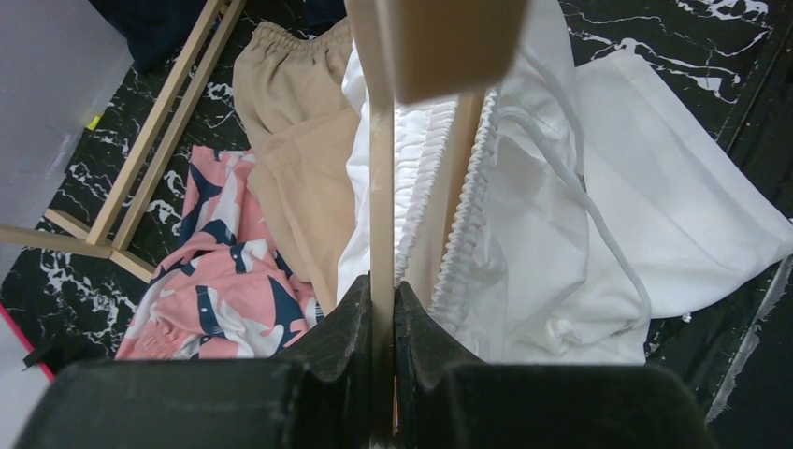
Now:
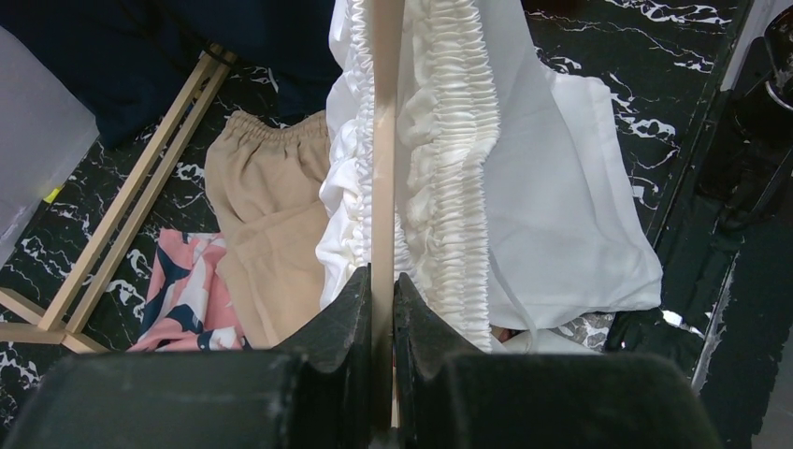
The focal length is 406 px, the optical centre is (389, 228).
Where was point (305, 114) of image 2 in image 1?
[333, 21]
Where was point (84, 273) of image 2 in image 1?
[123, 193]
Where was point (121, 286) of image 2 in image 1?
[160, 206]
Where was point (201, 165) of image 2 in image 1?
[230, 83]
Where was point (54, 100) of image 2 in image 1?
[86, 23]
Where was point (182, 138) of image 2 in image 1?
[211, 57]
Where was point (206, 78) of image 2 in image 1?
out of view
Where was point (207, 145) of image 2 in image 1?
[234, 61]
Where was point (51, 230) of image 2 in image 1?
[95, 156]
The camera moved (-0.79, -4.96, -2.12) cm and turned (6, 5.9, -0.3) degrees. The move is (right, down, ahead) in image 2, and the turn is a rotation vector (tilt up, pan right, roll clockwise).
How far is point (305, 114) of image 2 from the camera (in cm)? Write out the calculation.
Same point in image 1: (333, 21)
Lens distortion: small
Corrected for the turn = (333, 21) rotated by (-6, -5.9, 0.3) degrees = (294, 68)
Parallax in y = 68 − 114 = -46 px
Pixels from centre = 68 − 228 = -160 px
Depth = (focal length × move down − pixels from centre × move ahead) / parallax = (406 × (-4.96) − (-160) × (-2.12)) / (-46) = (-2013.76 − 339.2) / (-46) = -2352.96 / (-46) = 51.2 cm
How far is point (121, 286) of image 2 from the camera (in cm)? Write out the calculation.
Same point in image 1: (160, 206)
Lens distortion: small
Corrected for the turn = (160, 206) rotated by (-6, -5.9, 0.3) degrees = (101, 247)
Parallax in y = 247 − 286 = -39 px
Pixels from centre = 247 − 228 = 19 px
Depth = (focal length × move down − pixels from centre × move ahead) / parallax = (406 × (-4.96) − 19 × (-2.12)) / (-39) = (-2013.76 − (-40.28)) / (-39) = -1973.48 / (-39) = 50.6 cm
